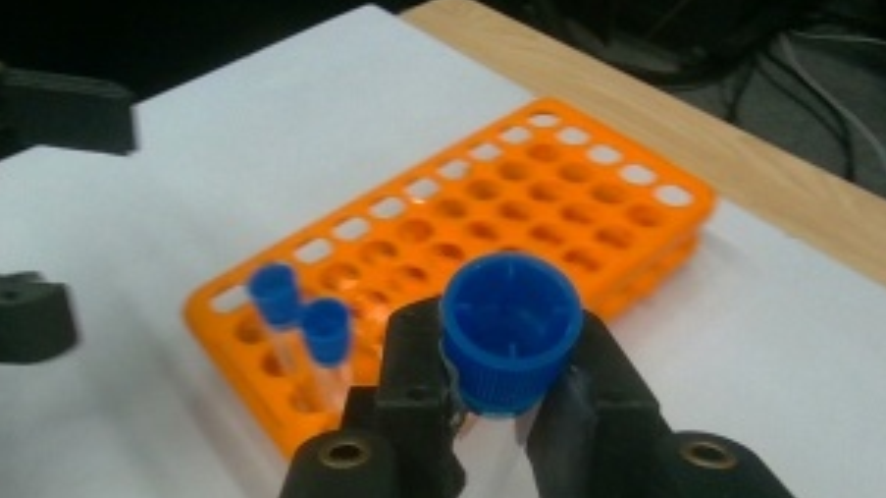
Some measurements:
Q: If you packed items into a bag while scanning the picture left to right, would the blue cap near (510, 310) go in after the blue-capped test tube near (272, 284)?
A: no B: yes
A: B: yes
Q: With only the camera's flash as light, would the blue cap near (510, 310) receive less flash light than the blue-capped test tube near (272, 284)?
A: no B: yes
A: A: no
Q: In a camera coordinate system whose z axis points into the scene, would the blue-capped test tube near (272, 284) sit at a higher z than the blue cap near (510, 310)?
A: yes B: no
A: A: yes
